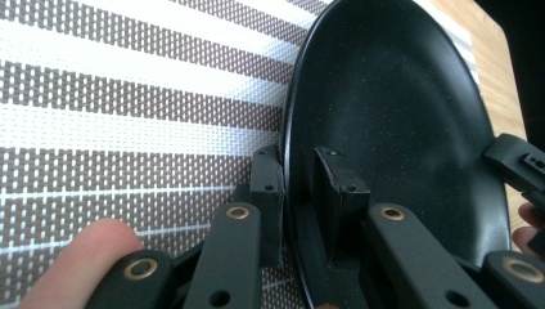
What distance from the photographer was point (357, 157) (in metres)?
0.140

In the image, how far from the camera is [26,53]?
2.92 inches

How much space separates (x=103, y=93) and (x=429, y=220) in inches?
7.48

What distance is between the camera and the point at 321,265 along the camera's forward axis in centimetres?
9.7

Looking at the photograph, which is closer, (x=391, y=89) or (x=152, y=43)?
(x=152, y=43)

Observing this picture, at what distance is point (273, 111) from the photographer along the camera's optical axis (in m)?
0.114

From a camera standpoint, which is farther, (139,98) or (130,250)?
(139,98)

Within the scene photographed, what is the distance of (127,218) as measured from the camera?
3.24 inches

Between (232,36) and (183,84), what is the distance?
0.032 m

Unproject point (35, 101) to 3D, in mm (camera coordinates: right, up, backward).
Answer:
(-63, 14, -74)

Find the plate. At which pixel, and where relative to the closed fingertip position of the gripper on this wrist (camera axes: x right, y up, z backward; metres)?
(397, 116), offset (0.069, 0.031, -0.060)

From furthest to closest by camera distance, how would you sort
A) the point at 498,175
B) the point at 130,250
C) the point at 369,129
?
the point at 498,175 > the point at 369,129 > the point at 130,250

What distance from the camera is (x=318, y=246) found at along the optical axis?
0.323 feet

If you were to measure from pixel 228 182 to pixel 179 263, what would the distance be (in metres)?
0.043

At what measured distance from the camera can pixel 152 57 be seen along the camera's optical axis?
0.309 ft

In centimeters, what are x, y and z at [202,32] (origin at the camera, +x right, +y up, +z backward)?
(-2.7, 4.7, -10.7)

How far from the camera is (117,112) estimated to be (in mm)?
85

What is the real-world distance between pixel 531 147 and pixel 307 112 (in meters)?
0.193
